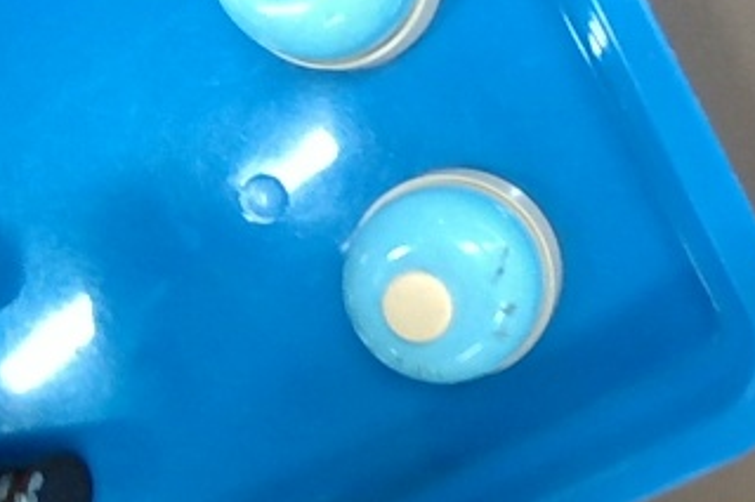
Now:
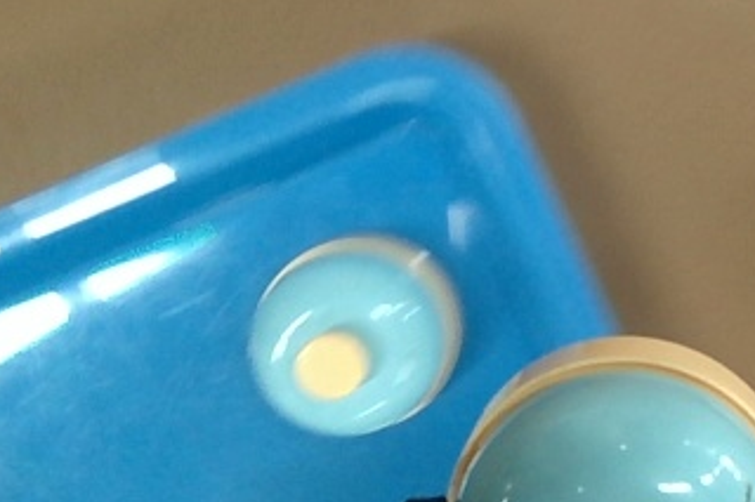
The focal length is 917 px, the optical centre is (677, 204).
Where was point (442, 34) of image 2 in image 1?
out of view
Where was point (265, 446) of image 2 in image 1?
[248, 105]
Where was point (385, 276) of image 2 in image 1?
out of view
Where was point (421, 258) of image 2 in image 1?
out of view
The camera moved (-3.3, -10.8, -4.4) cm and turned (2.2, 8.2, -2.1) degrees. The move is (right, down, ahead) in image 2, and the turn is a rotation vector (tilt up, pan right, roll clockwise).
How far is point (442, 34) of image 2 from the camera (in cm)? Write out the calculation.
Same point in image 1: out of view, so can't triangulate
Depth by eye ≈ 30.0 cm
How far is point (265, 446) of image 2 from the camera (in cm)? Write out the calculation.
Same point in image 1: (248, 105)
Lens distortion: small
Corrected for the turn = (248, 105) rotated by (-2.2, -8.2, 2.1) degrees = (81, 114)
Disparity in y = 114 - 446 = -332 px
Pixels from centre = 114 - 204 = -90 px
Depth = (focal length * move down - pixels from centre * move ahead) / disparity = (917 * (-10.8) - (-90) * (-4.4)) / (-332) = (-9903.6 - 396) / (-332) = -10299.6 / (-332) = 31.0 cm
